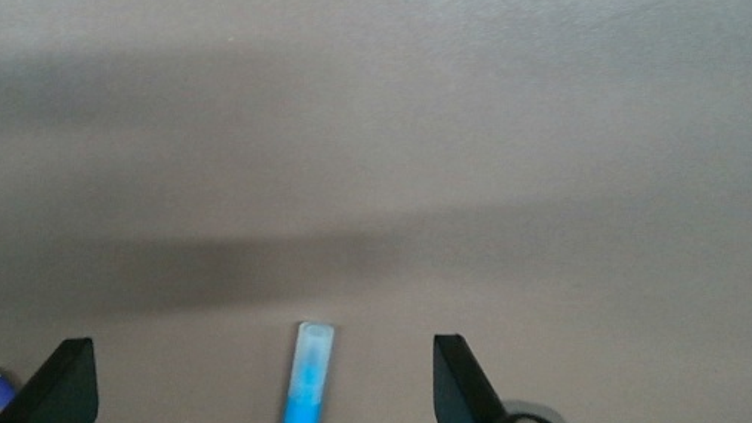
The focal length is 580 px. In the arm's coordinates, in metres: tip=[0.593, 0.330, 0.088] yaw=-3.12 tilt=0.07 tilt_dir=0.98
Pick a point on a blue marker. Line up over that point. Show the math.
Blue marker: at (303, 410)
Where the gripper would land: (285, 236)
Offset right in the image ≈ 0.007 m
Offset up in the image ≈ -0.081 m
Image right, in the arm's axes = (cos(yaw), sin(yaw)) = (cos(-3.12), sin(-3.12)) = (-1.000, -0.022)
Image up, in the arm's axes = (-sin(yaw), cos(yaw)) = (0.022, -1.000)
Move = offset right × image right + offset up × image up = 0.007 × (-1.000, -0.022) + (-0.081) × (0.022, -1.000) = (-0.009, 0.081) m
Goal = tip + move = (0.593, 0.330) + (-0.009, 0.081) = (0.584, 0.411) m
Length of the move = √((-0.009)² + 0.081²) = 0.081 m
Already lined up (within 0.02 m)? 0.081 ≥ 0.02, so no
